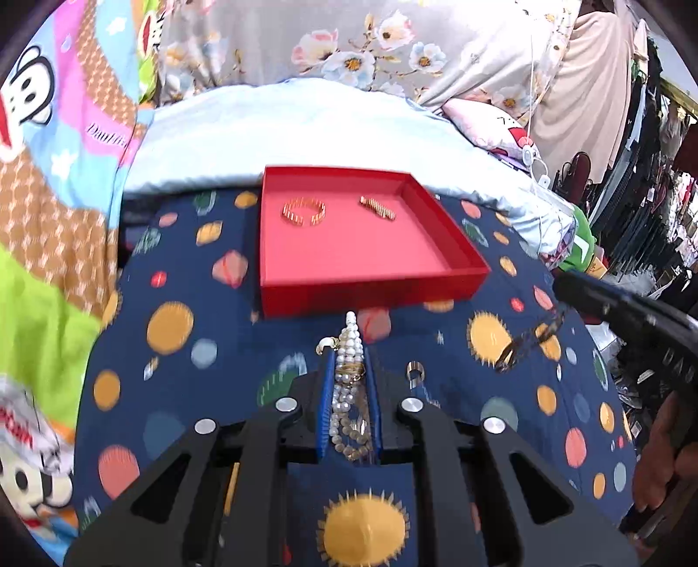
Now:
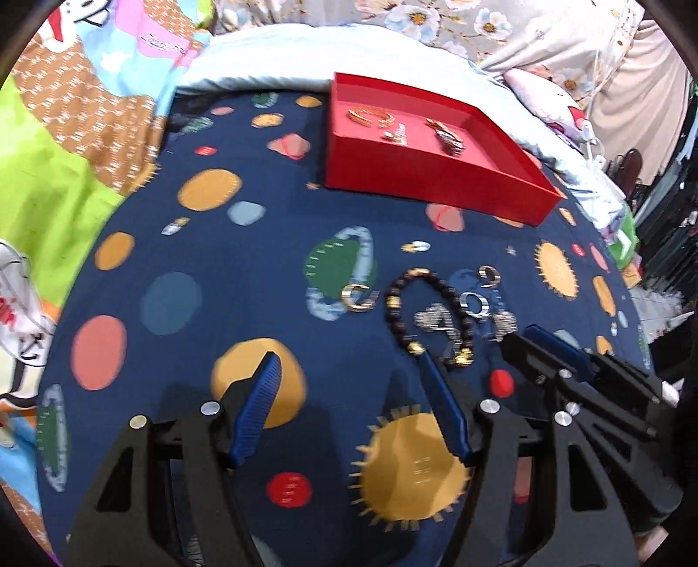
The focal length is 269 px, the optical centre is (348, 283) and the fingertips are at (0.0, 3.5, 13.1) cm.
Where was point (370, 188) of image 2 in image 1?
[302, 312]
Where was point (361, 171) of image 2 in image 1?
[291, 303]
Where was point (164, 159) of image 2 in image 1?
[125, 289]
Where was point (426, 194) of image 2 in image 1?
[355, 303]
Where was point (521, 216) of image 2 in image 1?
[453, 293]
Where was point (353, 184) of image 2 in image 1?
[287, 311]
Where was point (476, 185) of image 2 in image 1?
[398, 290]
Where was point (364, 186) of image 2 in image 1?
[297, 312]
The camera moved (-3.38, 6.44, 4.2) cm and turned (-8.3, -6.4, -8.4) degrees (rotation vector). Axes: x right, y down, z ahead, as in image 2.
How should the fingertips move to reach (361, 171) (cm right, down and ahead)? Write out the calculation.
Match in image 1: (291, 303)
Lens distortion: too large to triangulate
Estimated depth ≈ 19.4 cm
Right of the camera ≈ 1.0 cm
Down from the camera ≈ -8.6 cm
From the fingertips = (right, down, depth) - fingertips = (1.0, -8.6, 19.4) - (0.0, 3.5, 13.1) = (1.0, -12.1, 6.3) cm
Is that point where the fingertips would close? no
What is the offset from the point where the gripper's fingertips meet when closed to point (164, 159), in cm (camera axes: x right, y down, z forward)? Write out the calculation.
Match in image 1: (125, 289)
Lens distortion: too large to triangulate
Estimated depth ≈ 20.7 cm
Right of the camera ≈ -19.0 cm
Down from the camera ≈ -12.8 cm
From the fingertips = (right, down, depth) - fingertips = (-19.0, -12.8, 20.7) - (0.0, 3.5, 13.1) = (-19.0, -16.3, 7.6) cm
Is that point where the fingertips would close? no
